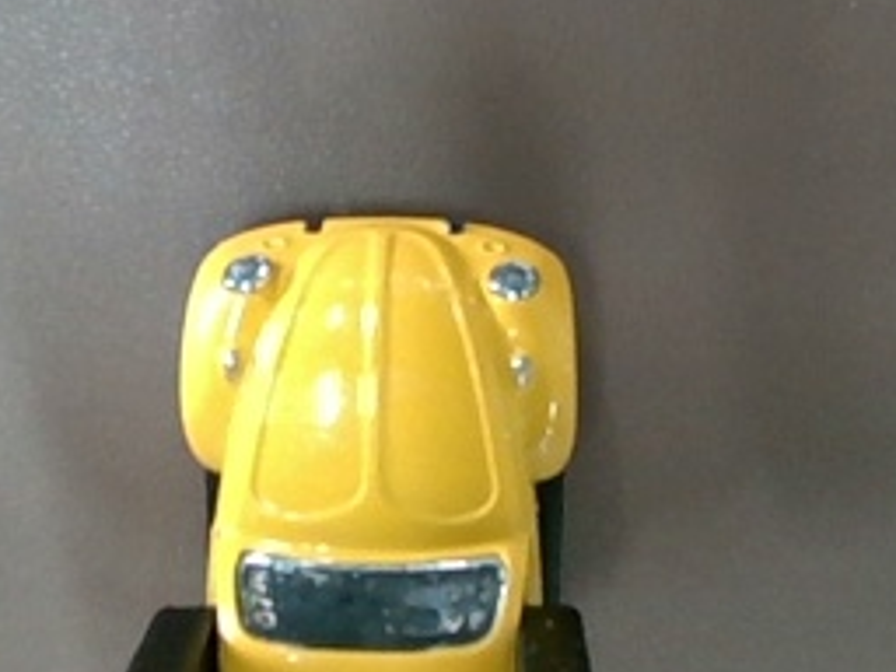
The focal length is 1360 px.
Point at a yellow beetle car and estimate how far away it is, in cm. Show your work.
Position in the image: (379, 365)
Opposite edges: (211, 605), (523, 605)
Size in pixels = 523 - 211 = 312 px
Real size ≈ 3.3 cm
Distance = focal length · real size / size in pixels = 1360 · 3.3 / 312 = 14.4 cm
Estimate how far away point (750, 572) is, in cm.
18.5
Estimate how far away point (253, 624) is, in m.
0.14
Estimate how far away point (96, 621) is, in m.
0.18
